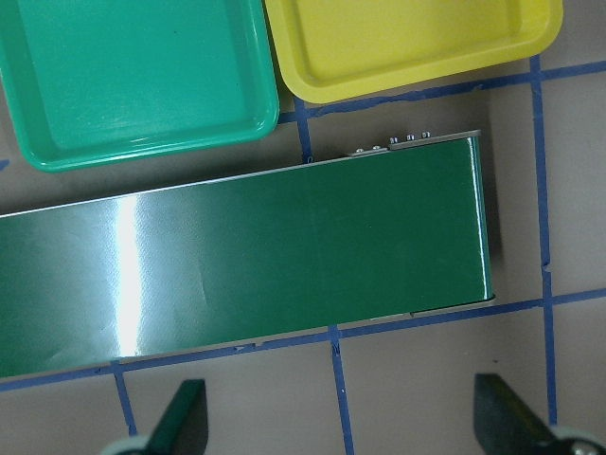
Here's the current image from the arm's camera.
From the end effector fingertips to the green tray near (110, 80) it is 39.2 centimetres.
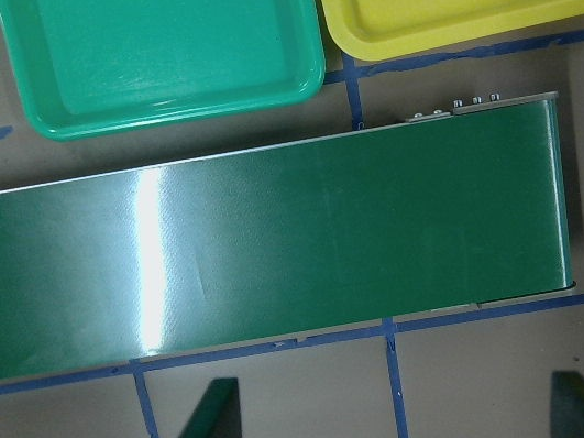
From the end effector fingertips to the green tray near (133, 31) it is 39.1 centimetres.
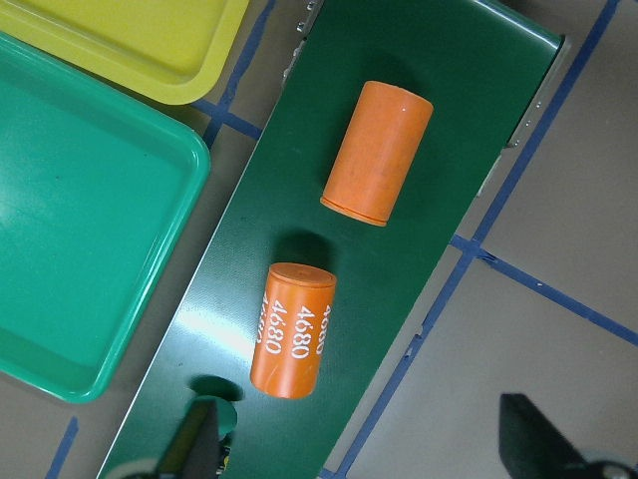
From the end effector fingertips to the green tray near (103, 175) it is 31.0 centimetres.
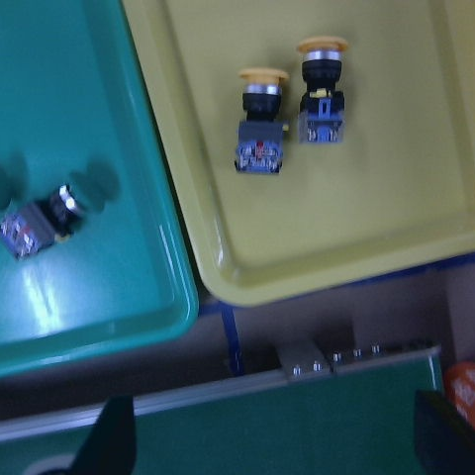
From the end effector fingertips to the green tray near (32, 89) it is 31.5 centimetres.
